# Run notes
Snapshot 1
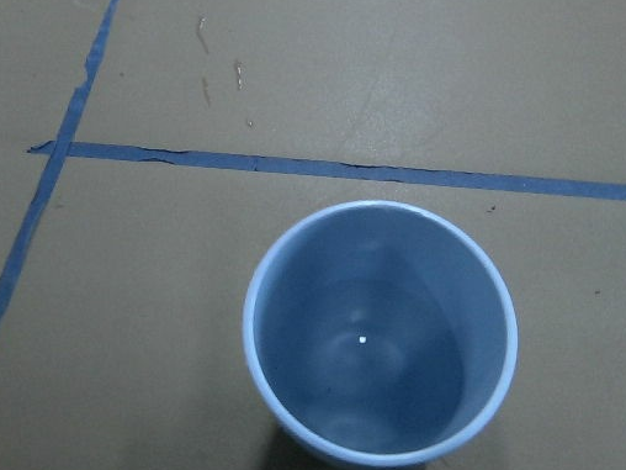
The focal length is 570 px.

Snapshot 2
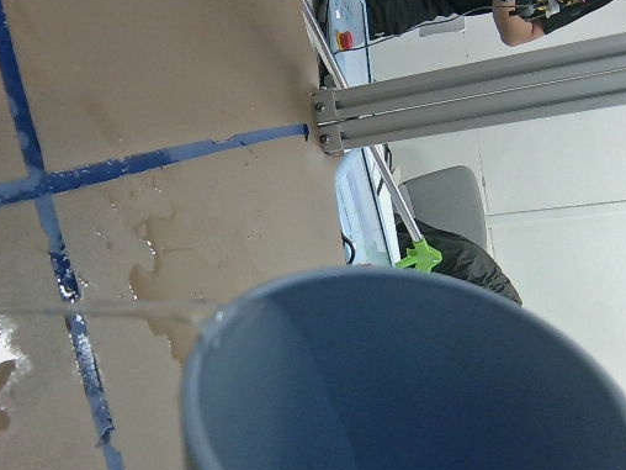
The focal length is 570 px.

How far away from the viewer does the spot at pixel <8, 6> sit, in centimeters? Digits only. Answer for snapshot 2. 25.1
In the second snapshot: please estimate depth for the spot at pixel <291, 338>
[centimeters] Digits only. 14.9
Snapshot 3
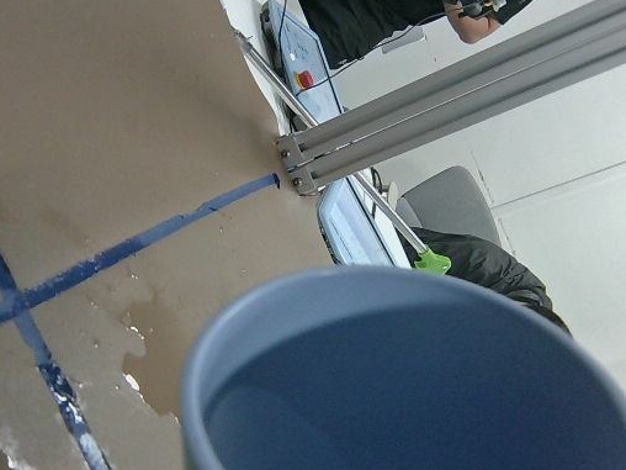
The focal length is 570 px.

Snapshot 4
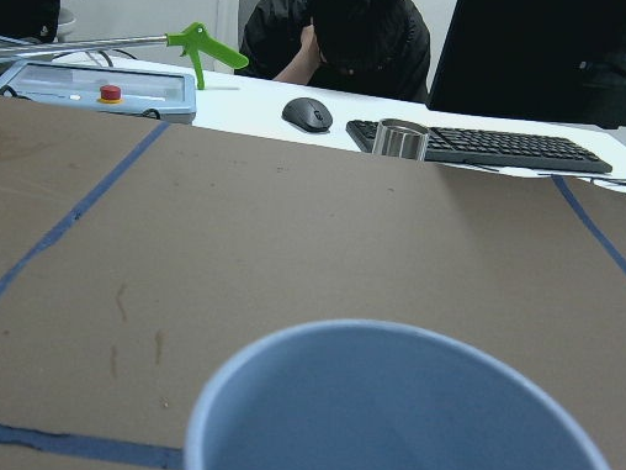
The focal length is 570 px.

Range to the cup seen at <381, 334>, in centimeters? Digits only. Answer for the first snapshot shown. 25.1
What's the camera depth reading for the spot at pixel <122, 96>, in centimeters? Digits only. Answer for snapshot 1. 34.1
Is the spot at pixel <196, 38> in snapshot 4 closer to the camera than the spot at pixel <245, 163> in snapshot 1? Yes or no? No
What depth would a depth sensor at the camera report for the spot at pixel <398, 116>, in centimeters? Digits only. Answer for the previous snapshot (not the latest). 56.8
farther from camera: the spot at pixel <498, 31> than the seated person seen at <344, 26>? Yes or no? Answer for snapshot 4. No
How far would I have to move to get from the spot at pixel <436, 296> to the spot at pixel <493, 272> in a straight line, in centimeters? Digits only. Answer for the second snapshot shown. 147.0
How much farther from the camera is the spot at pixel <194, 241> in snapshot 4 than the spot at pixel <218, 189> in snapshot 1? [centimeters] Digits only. 6.7
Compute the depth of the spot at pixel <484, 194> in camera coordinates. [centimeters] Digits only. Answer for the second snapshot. 248.7
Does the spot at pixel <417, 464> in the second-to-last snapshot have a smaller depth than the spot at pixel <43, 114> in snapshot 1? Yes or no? Yes
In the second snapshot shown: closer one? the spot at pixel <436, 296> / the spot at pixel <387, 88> spot at pixel <436, 296>
